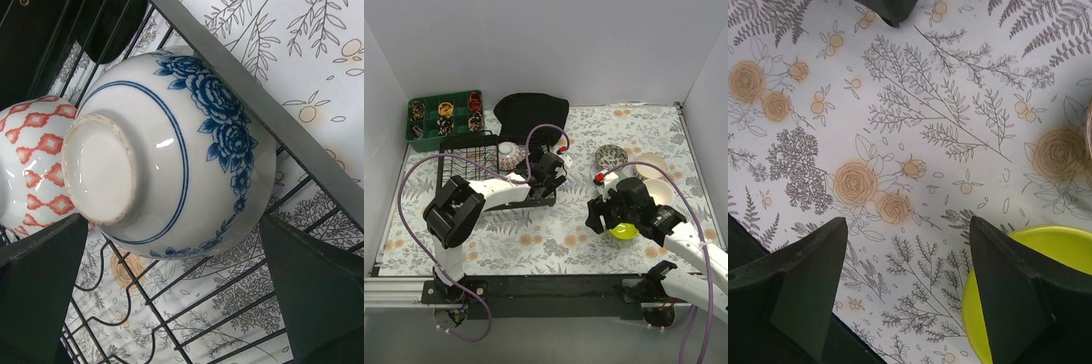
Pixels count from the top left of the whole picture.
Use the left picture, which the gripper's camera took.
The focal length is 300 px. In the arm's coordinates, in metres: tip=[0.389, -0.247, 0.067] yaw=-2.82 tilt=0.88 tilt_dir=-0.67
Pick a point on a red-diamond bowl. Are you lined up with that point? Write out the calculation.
Red-diamond bowl: pixel (24, 174)
Where the gripper would land if lowered straight down: (173, 220)
Error right in the picture ≈ -0.102 m
Error up in the picture ≈ 0.017 m
Picture right, in the arm's axes = (cos(yaw), sin(yaw)) = (cos(-2.82), sin(-2.82)) = (-0.949, -0.316)
Picture up, in the arm's axes = (-sin(yaw), cos(yaw)) = (0.316, -0.949)
Move = error right × picture right + error up × picture up = -0.102 × (-0.949, -0.316) + 0.017 × (0.316, -0.949) = (0.102, 0.016) m
Target = tip + move = (0.389, -0.247) + (0.102, 0.016) = (0.491, -0.231) m
Length of the move = √(0.102² + 0.016²) = 0.103 m
Lined up (within 0.02 m)? 0.103 ≥ 0.02, so no
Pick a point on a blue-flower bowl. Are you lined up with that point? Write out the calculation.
Blue-flower bowl: pixel (190, 144)
Where the gripper would land if lowered straight down: (173, 220)
Error right in the picture ≈ 0.022 m
Error up in the picture ≈ 0.039 m
Picture right, in the arm's axes = (cos(yaw), sin(yaw)) = (cos(-2.82), sin(-2.82)) = (-0.949, -0.316)
Picture up, in the arm's axes = (-sin(yaw), cos(yaw)) = (0.316, -0.949)
Move = error right × picture right + error up × picture up = 0.022 × (-0.949, -0.316) + 0.039 × (0.316, -0.949) = (-0.009, -0.044) m
Target = tip + move = (0.389, -0.247) + (-0.009, -0.044) = (0.380, -0.291) m
Length of the move = √((-0.009)² + (-0.044)²) = 0.045 m
Lined up (within 0.02 m)? 0.045 ≥ 0.02, so no
